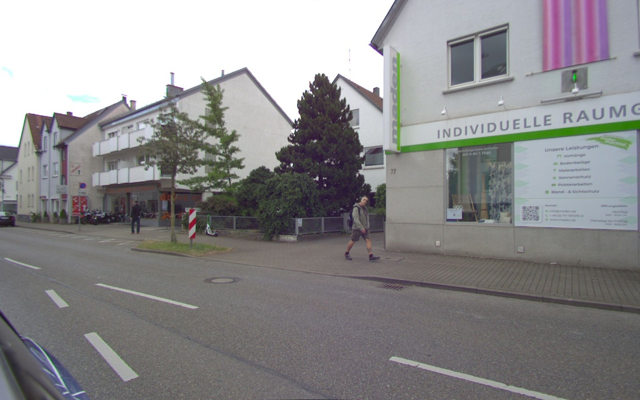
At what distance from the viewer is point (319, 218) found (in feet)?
56.5

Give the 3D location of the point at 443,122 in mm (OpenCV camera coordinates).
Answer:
(3776, -2188, 9775)

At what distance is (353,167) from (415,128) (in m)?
5.79

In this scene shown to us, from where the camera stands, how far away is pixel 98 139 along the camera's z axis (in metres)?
32.5

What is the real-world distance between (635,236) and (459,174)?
441 cm

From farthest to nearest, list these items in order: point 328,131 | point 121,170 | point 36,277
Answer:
point 121,170 > point 328,131 > point 36,277

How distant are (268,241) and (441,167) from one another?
7.58 metres

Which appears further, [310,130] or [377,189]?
[377,189]

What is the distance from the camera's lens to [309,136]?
15.8m

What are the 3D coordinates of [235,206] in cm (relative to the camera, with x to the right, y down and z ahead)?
(-458, 43, 1905)

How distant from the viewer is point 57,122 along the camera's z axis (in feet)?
107

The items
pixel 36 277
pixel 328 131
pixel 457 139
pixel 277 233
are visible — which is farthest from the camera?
pixel 328 131

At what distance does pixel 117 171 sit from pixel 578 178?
30.2 metres

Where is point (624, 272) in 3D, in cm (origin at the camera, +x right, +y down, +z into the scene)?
(645, 148, 693)

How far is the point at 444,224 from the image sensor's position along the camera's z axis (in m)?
9.69

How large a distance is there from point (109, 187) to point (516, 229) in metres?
33.8

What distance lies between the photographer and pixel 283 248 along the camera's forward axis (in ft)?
38.8

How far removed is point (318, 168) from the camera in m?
15.0

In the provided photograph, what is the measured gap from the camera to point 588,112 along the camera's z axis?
774 cm

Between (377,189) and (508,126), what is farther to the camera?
(377,189)

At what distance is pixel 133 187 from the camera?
2823 cm

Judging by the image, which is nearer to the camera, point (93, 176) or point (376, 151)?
point (376, 151)

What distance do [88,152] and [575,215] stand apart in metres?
37.0
